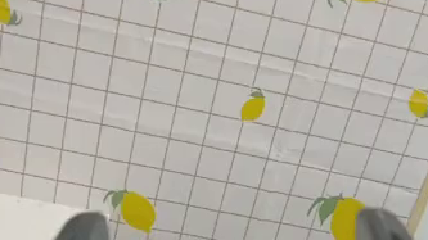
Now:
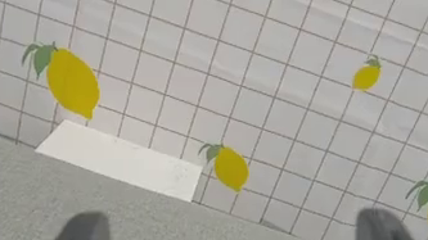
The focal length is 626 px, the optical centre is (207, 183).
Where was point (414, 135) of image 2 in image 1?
[306, 156]
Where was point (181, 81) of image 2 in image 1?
[76, 134]
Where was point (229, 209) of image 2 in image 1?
out of view
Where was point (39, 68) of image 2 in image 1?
out of view
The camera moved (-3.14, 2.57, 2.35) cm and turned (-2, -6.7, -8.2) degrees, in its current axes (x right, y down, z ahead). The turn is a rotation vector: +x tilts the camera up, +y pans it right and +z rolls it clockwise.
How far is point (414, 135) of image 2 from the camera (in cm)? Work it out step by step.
Match in image 1: (306, 156)
Lens distortion: small
Without the rotation = (306, 156) rotated by (2, 6.7, 8.2) degrees = (387, 153)
Shift in x = 387 - 414 = -27 px
Pixels from centre = 387 - 207 = 180 px
Depth = (focal length * move right - pixels from centre * move ahead) / shift = (626 * (-3.14) - 180 * 2.35) / (-27) = (-1965.64 - 423) / (-27) = -2388.64 / (-27) = 88.5 cm
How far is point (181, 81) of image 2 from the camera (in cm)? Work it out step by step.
Match in image 1: (76, 134)
Lens distortion: small
Without the rotation = (76, 134) rotated by (2, 6.7, 8.2) degrees = (160, 100)
Shift in x = 160 - 181 = -21 px
Pixels from centre = 160 - 207 = -47 px
Depth = (focal length * move right - pixels from centre * move ahead) / shift = (626 * (-3.14) - (-47) * 2.35) / (-21) = (-1965.64 - (-110.45)) / (-21) = -1855.19 / (-21) = 88.3 cm
